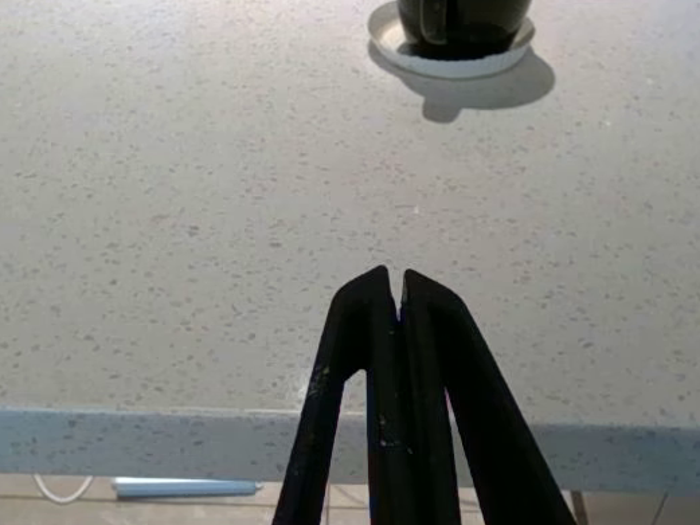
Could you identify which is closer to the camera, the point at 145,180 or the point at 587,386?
the point at 587,386

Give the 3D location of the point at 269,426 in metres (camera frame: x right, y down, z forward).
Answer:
(-0.030, 0.060, 0.316)

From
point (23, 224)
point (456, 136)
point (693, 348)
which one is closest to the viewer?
point (693, 348)

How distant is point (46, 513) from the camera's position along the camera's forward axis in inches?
49.90

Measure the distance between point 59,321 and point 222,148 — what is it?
15.1 cm

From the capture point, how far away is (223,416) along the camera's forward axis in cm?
31.6

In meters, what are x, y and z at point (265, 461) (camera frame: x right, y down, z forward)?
(-0.032, 0.075, 0.323)

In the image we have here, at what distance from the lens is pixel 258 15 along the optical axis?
0.611m

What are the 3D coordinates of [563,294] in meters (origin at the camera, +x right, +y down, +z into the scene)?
(0.091, 0.015, 0.377)

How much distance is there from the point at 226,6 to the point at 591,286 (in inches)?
14.13

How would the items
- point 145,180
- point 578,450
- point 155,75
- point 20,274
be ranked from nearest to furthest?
point 578,450
point 20,274
point 145,180
point 155,75

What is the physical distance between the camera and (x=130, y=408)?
317mm

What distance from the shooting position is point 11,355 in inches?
13.31

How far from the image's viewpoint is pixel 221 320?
0.358 meters

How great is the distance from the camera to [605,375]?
33.8 centimetres

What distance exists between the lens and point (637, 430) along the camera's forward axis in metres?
0.319

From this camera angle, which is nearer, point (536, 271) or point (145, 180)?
point (536, 271)

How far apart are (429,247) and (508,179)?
0.244ft

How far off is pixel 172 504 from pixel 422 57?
94.3cm

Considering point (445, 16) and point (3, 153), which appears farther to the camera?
point (445, 16)

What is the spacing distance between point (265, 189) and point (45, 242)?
0.355 feet

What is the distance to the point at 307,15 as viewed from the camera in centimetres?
61.3

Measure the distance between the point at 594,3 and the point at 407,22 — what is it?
178 mm
